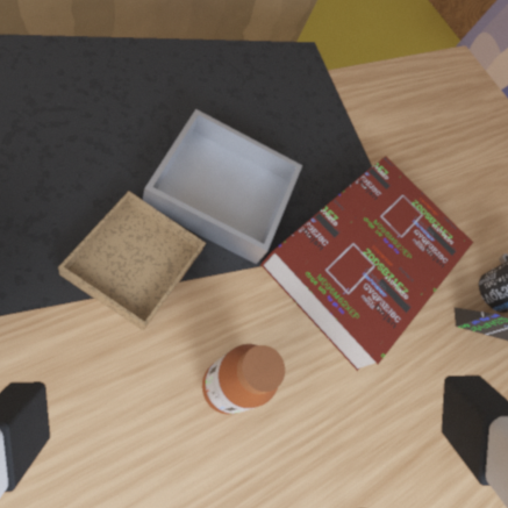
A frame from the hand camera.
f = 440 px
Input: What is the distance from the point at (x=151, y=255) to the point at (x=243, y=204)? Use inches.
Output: 4.3
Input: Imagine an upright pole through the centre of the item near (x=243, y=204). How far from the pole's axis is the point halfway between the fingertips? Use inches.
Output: 9.2
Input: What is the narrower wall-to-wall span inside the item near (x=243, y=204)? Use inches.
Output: 3.9
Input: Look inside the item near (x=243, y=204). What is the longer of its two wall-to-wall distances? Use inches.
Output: 4.4
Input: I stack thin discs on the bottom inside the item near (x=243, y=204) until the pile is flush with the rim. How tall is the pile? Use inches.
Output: 1.0
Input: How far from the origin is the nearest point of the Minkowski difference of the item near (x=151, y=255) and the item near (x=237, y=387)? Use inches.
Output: 2.4
